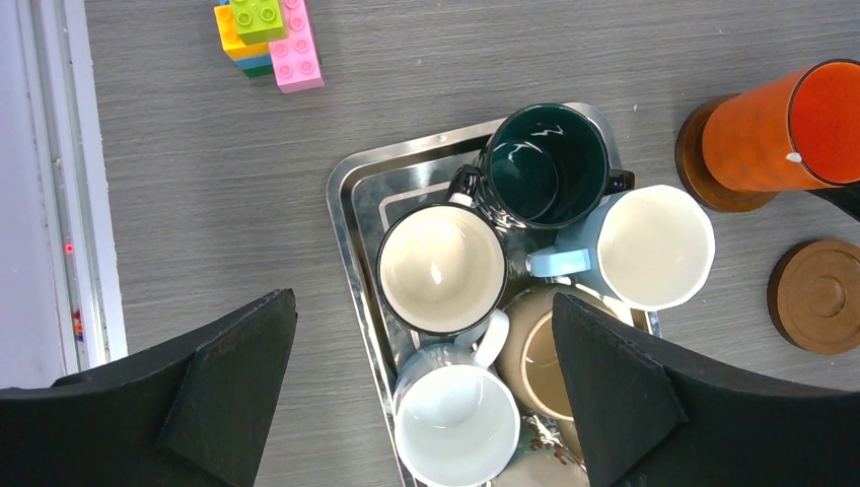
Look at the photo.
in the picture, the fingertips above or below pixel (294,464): Above
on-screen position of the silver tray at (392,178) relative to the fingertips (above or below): Above
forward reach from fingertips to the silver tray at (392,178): 20.9 centimetres
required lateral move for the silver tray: Left
